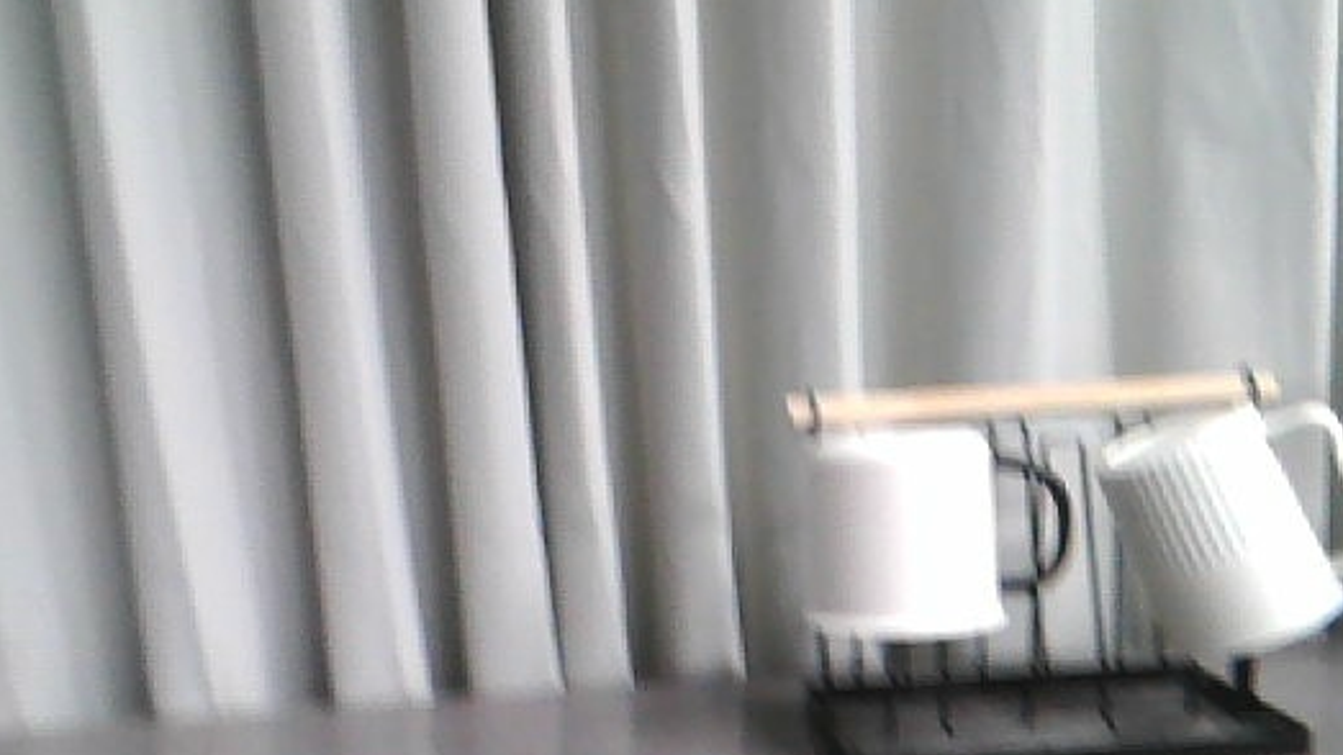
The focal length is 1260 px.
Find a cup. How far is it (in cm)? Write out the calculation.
Location: (1236, 571)
Edges: (1207, 417), (1292, 640)
Size in the image = sqrt((1292 - 1207)^2 + (640 - 417)^2) = 239 px
True size ≈ 10.9 cm
Depth = focal length * true size / size in the image = 1260 * 10.9 / 239 = 57.5 cm
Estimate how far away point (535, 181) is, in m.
0.727
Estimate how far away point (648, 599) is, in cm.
80.7
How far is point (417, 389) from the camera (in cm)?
76.0
